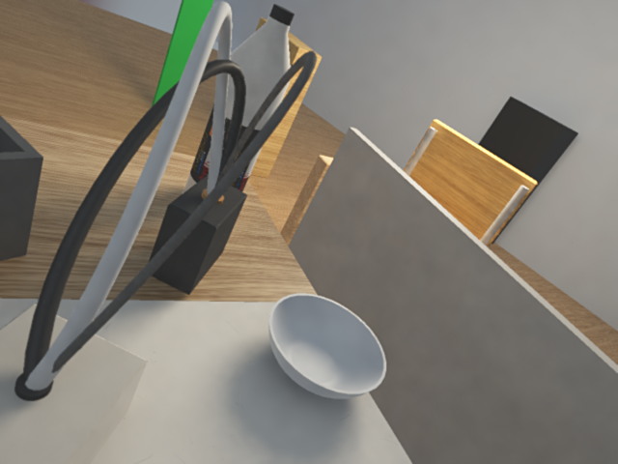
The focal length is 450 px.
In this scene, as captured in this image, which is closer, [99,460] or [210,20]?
[99,460]

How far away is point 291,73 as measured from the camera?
1.178 feet

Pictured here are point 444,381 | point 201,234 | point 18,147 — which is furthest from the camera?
point 444,381

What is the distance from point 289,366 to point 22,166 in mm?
314

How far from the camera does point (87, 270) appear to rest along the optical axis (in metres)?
0.49

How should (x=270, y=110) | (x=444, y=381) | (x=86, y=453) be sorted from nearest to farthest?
(x=86, y=453) < (x=270, y=110) < (x=444, y=381)

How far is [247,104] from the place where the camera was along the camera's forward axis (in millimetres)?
612

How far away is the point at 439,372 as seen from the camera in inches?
27.31

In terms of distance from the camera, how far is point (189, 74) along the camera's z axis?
339 millimetres

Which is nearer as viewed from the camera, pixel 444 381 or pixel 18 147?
pixel 18 147

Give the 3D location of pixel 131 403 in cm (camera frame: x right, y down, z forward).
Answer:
(-15.5, 14.9, 38.9)

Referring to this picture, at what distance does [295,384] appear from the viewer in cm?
49.0

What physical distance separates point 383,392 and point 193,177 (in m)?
0.49

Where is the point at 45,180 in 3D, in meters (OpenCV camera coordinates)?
(-0.348, -0.068, 0.591)

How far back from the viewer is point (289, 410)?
18.00 inches

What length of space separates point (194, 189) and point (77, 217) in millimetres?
206

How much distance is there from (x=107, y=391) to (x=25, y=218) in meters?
0.23

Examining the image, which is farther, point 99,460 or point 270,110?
point 270,110

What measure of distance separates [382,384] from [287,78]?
1.944 feet

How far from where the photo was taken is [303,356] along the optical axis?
526mm

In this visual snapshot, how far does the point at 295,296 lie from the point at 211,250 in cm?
11.5

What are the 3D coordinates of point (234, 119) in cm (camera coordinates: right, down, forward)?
(-8.6, -12.9, 51.3)

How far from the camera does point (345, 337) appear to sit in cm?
56.4
